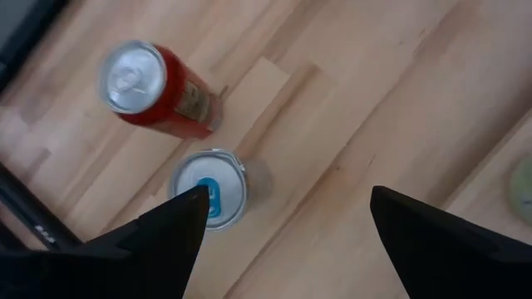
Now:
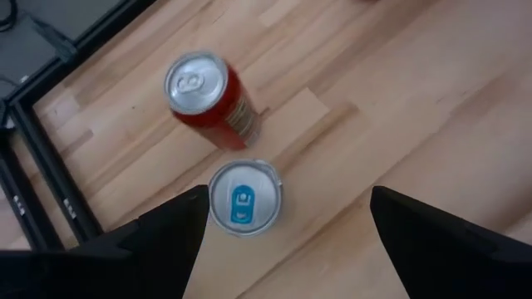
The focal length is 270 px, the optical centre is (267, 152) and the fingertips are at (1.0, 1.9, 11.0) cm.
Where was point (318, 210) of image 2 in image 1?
[298, 181]
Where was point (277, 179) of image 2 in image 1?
[239, 165]
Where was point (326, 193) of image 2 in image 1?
[302, 163]
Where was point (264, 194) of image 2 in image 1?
[228, 183]
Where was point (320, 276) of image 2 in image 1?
[311, 245]
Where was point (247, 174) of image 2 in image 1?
[207, 166]
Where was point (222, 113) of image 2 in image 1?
[169, 105]
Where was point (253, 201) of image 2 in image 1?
[218, 192]
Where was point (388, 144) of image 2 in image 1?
[357, 99]
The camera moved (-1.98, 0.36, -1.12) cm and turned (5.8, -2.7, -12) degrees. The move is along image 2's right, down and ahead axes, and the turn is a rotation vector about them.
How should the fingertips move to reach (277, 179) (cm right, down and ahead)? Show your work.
In image 1: (239, 165)
Lens distortion: small
Without the rotation = (239, 165) rotated by (-5.8, 2.7, 12) degrees = (247, 187)
Parallax in x = 247 - 277 = -30 px
Pixels from centre = 247 - 267 = -20 px
Depth = (focal length × move right - pixels from centre × move ahead) / parallax = (270 × (-1.98) - (-20) × (-1.12)) / (-30) = (-534.6 - 22.4) / (-30) = -557 / (-30) = 18.6 cm
Right of the camera = (x - centre x) × depth / focal length = (277 - 267) × 18.6 / 270 = 0.7 cm
Down from the camera = (y - centre y) × depth / focal length = (179 - 152) × 18.6 / 270 = 1.9 cm
Offset = (right, down, depth) - fingertips = (0.7, 1.9, 18.6) - (1.0, 1.9, 11.0) = (-0.3, 0.0, 7.6) cm
Between the fingers? no
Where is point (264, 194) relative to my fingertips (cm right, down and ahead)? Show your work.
In image 1: (228, 183)
Lens distortion: small
Without the rotation = (228, 183) rotated by (-5.8, 2.7, 12) degrees = (232, 203)
Parallax in x = 232 - 264 = -32 px
Pixels from centre = 232 - 267 = -35 px
Depth = (focal length × move right - pixels from centre × move ahead) / parallax = (270 × (-1.98) - (-35) × (-1.12)) / (-32) = (-534.6 - 39.2) / (-32) = -573.8 / (-32) = 17.9 cm
Right of the camera = (x - centre x) × depth / focal length = (264 - 267) × 17.9 / 270 = -0.2 cm
Down from the camera = (y - centre y) × depth / focal length = (194 - 152) × 17.9 / 270 = 2.8 cm
Offset = (right, down, depth) - fingertips = (-0.2, 2.8, 17.9) - (1.0, 1.9, 11.0) = (-1.2, 0.9, 6.9) cm
Between the fingers? no
